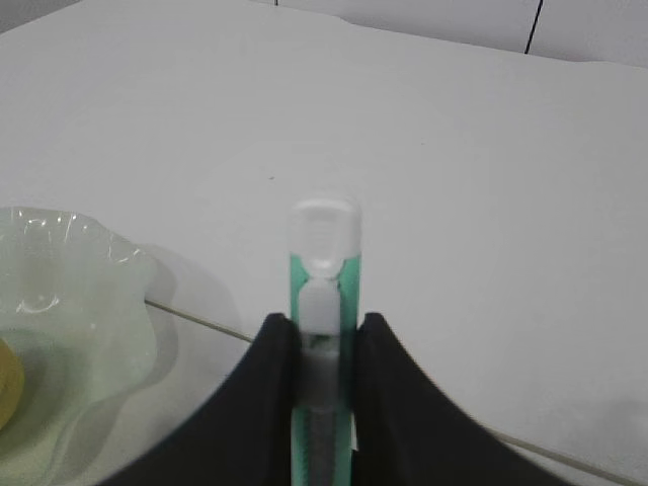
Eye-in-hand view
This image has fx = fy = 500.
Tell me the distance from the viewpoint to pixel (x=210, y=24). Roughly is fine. That's 76 cm.
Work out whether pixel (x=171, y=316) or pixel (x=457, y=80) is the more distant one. Pixel (x=457, y=80) is the more distant one.
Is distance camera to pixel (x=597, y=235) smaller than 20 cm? no
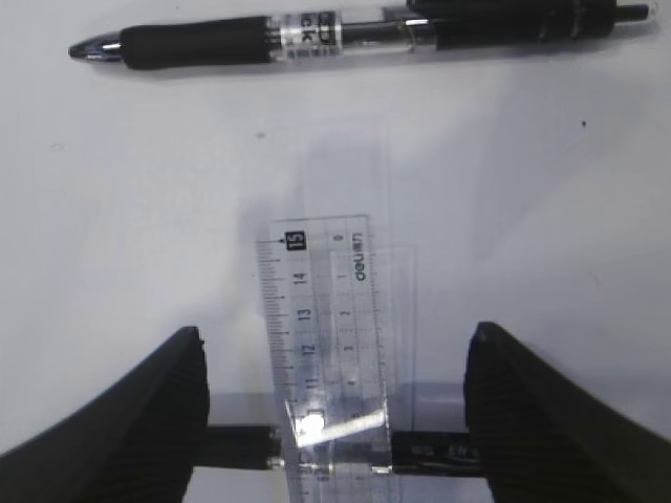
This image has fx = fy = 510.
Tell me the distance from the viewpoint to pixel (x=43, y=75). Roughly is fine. That's 15 cm.
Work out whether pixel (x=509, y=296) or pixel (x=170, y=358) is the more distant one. Pixel (x=509, y=296) is the more distant one.
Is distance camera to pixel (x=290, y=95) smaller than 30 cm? yes
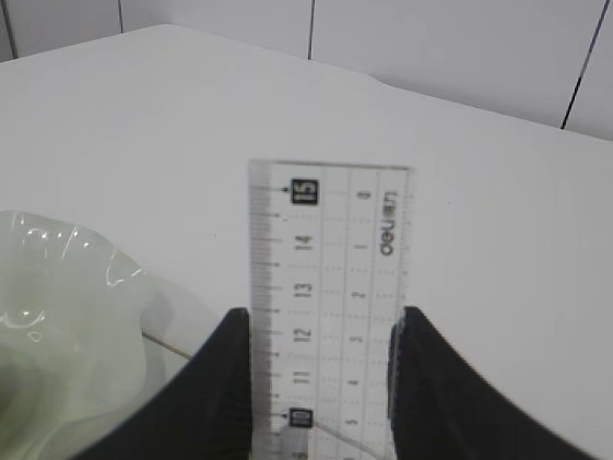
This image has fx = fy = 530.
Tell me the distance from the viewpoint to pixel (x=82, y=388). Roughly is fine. That's 31 cm.
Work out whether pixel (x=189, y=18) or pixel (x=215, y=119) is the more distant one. Pixel (x=189, y=18) is the more distant one.
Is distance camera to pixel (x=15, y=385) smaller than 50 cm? yes
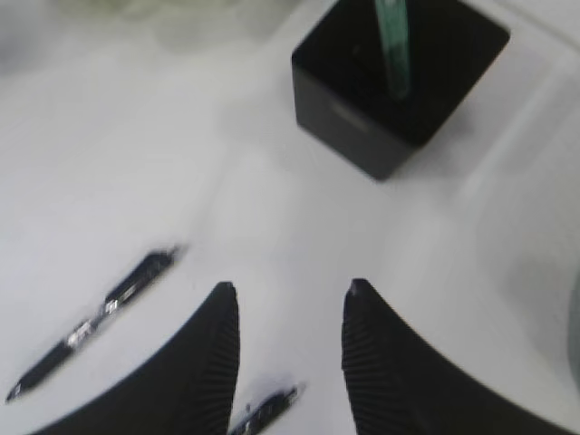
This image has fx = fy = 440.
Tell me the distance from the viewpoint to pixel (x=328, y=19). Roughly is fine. That's 21 cm.
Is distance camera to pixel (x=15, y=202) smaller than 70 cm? yes
